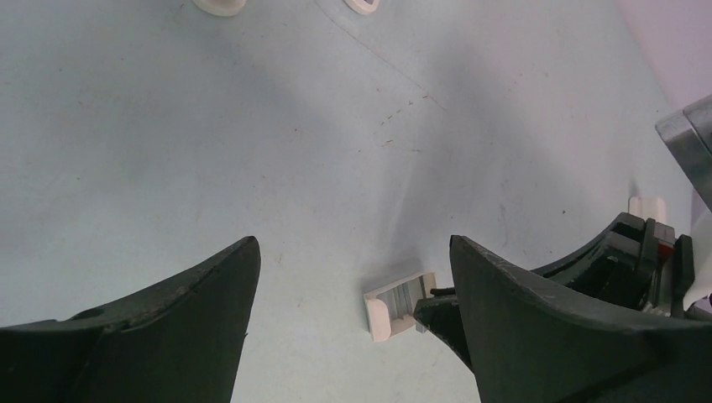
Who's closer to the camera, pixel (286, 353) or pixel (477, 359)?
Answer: pixel (477, 359)
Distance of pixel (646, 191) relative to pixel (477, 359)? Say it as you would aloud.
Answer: six hundred forty-five millimetres
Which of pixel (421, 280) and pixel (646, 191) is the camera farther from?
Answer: pixel (646, 191)
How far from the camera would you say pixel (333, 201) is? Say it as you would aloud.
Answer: two hundred forty millimetres
